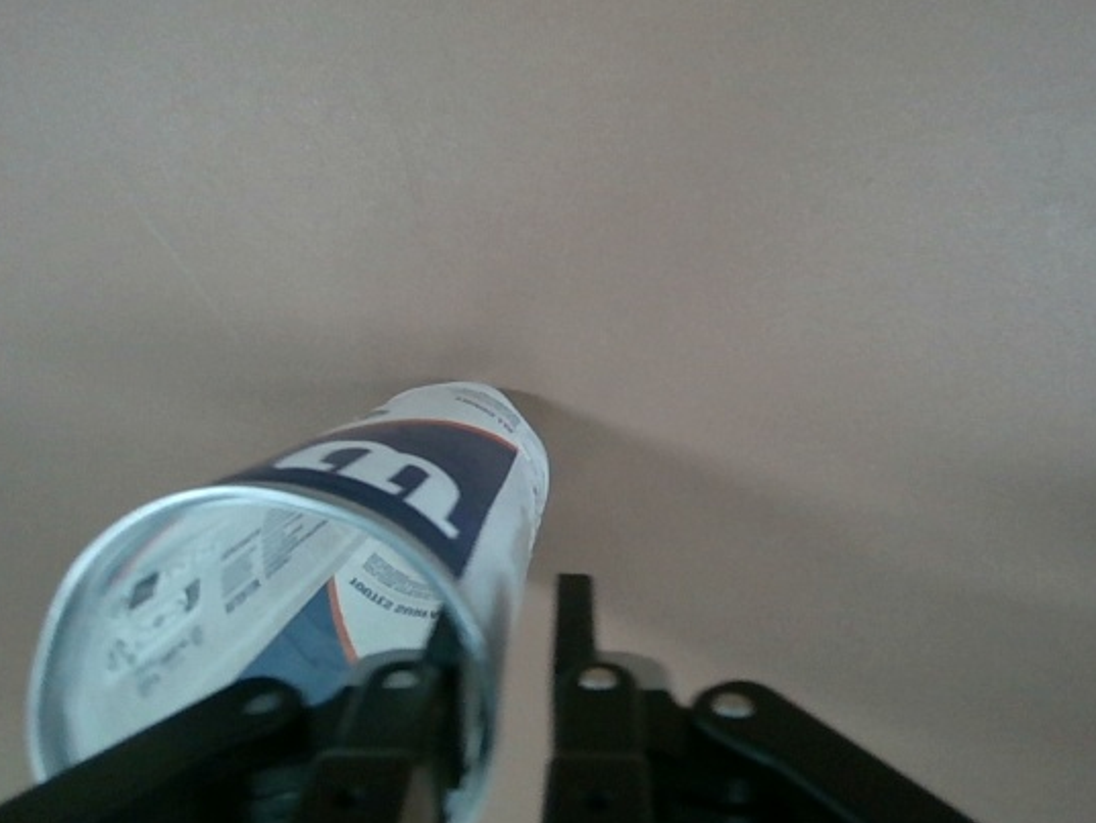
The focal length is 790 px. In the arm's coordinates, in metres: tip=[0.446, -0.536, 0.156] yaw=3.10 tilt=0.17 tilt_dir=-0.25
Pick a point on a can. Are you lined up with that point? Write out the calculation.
Can: at (323, 558)
Going straight down, the gripper lands at: (606, 483)
Error right in the image ≈ -0.067 m
Error up in the image ≈ 0.002 m
Image right, in the arm's axes = (cos(yaw), sin(yaw)) = (cos(3.10), sin(3.10)) = (-0.999, 0.042)
Image up, in the arm's axes = (-sin(yaw), cos(yaw)) = (-0.042, -0.999)
Move = error right * image right + error up * image up = -0.067 * (-0.999, 0.042) + 0.002 * (-0.042, -0.999) = (0.067, -0.005) m
Goal = tip + move = (0.446, -0.536) + (0.067, -0.005) = (0.513, -0.541) m
Length of the move = sqrt(0.067^2 + (-0.005)^2) = 0.067 m
Lined up (within 0.02 m)? 0.067 >= 0.02, so no
